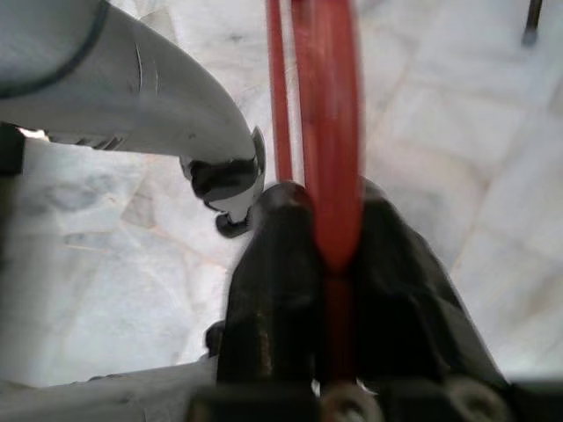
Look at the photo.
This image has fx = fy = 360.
Estimate the distance that separates point (151, 170) and point (470, 192).
[A] 1.54 m
[B] 0.75 m

[B]

Estimate the distance that separates point (534, 363) and point (484, 294).
[A] 0.03 m
[B] 0.06 m
[C] 0.13 m

[C]

Estimate the distance that separates point (518, 301) and point (366, 252).
[A] 1.21 m
[B] 0.74 m
[C] 0.28 m
[D] 0.45 m

[B]

Compare point (546, 320) with point (366, 252): which one is closer to the camera?
[A] point (366, 252)
[B] point (546, 320)

[A]

Tell me the distance from the camera to point (151, 170).
[A] 1.35 m
[B] 0.92 m
[C] 0.43 m
[D] 0.63 m

[B]

